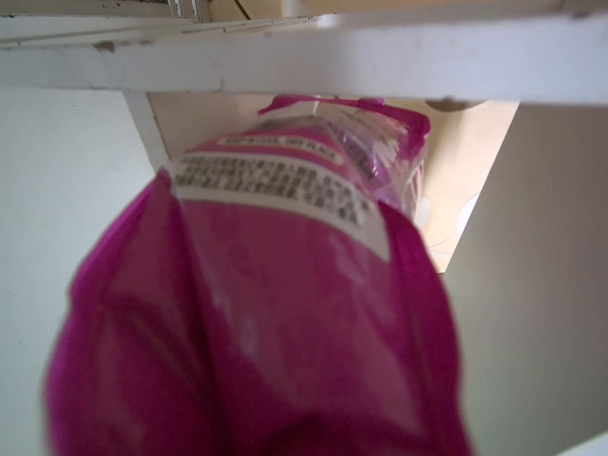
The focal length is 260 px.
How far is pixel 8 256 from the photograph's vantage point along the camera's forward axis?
0.169 metres

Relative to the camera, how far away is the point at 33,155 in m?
0.172

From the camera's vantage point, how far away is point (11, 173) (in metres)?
0.163

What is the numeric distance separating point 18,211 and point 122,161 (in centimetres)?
8.7

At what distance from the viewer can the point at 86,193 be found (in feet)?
0.688

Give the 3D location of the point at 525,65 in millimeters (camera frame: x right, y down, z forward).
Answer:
(35, -24, 42)

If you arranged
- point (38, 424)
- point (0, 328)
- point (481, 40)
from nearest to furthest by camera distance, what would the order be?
point (481, 40), point (0, 328), point (38, 424)

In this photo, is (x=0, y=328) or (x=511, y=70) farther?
(x=0, y=328)

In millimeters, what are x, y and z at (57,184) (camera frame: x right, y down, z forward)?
(-194, -32, 188)

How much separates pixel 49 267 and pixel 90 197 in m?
0.061

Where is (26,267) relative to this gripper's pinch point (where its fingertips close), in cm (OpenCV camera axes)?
(-20.3, -2.3, 8.5)

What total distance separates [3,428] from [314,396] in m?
0.288

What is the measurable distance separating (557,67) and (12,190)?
27.1cm

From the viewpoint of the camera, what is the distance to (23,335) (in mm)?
184

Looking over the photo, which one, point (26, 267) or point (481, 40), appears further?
point (26, 267)

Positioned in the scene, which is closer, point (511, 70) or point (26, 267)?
point (511, 70)

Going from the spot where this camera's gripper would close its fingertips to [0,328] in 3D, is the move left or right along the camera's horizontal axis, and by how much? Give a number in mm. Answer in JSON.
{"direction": "left", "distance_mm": 213}

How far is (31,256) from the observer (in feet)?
0.593

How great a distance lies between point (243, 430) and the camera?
5.3cm

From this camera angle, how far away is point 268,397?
52mm

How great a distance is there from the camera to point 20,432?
19.2 cm

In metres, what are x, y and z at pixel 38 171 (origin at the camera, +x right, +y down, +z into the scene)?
(-0.196, -0.039, 0.176)

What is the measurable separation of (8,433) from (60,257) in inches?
5.13

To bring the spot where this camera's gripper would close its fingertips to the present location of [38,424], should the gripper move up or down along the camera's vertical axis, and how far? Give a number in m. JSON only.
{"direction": "down", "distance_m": 0.106}

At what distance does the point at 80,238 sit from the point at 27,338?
0.260 feet

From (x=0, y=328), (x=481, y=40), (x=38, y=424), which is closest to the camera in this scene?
(x=481, y=40)

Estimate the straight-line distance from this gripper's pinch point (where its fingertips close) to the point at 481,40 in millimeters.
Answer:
100
